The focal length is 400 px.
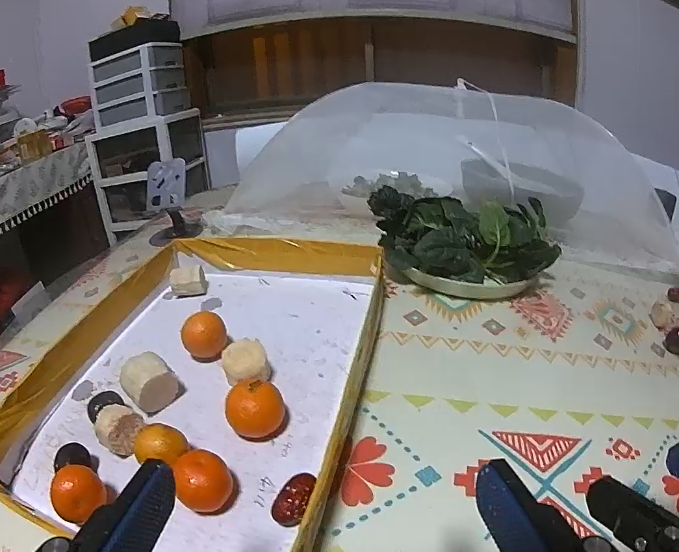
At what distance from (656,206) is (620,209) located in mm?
61

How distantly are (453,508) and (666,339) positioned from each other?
30.0cm

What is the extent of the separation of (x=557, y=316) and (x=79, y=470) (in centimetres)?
40.5

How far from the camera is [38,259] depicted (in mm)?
1532

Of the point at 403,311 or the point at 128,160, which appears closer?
the point at 403,311

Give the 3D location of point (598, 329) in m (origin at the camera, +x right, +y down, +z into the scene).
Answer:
(0.253, 0.041, 0.329)

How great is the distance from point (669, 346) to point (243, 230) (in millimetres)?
524

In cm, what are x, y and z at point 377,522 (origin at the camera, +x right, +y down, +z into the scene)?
(2.1, 12.6, 17.7)

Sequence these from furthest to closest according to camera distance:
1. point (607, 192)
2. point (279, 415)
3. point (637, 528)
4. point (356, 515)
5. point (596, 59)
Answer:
point (596, 59) → point (607, 192) → point (279, 415) → point (356, 515) → point (637, 528)

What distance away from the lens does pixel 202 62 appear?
4.948ft

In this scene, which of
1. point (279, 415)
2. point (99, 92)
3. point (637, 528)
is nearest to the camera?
point (637, 528)

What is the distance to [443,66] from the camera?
1373 millimetres

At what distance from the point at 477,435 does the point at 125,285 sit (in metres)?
0.32

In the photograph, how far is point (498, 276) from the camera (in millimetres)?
379

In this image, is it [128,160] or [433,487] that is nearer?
[433,487]

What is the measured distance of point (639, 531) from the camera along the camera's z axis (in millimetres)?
86

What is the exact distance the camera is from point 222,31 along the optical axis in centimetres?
134.4

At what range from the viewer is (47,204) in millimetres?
1172

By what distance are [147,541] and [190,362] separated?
0.23 meters

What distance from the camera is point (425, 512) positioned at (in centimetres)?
18.1

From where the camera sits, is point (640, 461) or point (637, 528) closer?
point (637, 528)

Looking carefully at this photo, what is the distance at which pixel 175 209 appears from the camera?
51.5cm

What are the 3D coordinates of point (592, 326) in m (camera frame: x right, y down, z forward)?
(0.248, 0.038, 0.334)
